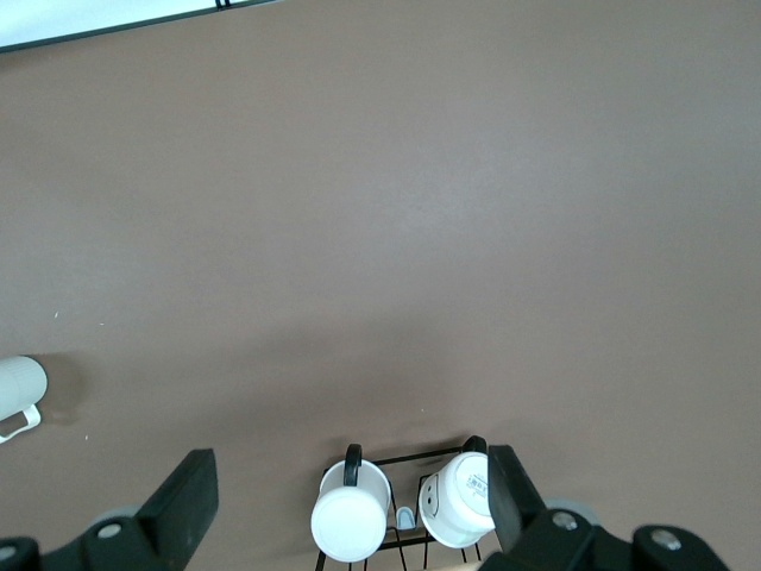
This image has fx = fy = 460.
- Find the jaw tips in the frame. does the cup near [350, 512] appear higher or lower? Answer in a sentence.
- In the frame, the cup near [350, 512] appears lower than the jaw tips.
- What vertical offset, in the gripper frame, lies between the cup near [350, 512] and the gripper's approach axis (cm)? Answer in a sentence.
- The cup near [350, 512] is 23.1 cm down.
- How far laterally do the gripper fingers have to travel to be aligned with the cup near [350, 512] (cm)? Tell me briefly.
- Should be 2.3 cm left.
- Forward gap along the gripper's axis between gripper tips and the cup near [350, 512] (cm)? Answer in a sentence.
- That'd be 32.5 cm.
